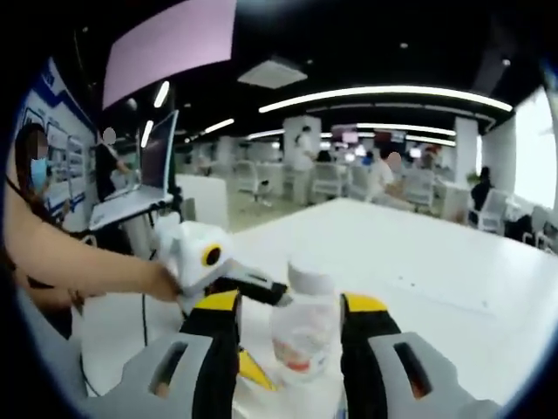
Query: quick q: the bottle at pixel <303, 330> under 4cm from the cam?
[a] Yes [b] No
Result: [b]
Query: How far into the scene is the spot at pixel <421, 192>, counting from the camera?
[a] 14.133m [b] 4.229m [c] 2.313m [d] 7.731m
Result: [c]
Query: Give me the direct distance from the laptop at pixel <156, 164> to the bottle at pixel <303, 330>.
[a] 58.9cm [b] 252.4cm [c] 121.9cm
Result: [a]
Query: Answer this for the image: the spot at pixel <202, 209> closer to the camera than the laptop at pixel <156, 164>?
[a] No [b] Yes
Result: [a]
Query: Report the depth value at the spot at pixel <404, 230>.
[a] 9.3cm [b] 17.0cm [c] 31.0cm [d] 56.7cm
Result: [d]
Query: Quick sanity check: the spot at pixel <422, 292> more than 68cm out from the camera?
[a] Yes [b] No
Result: [b]
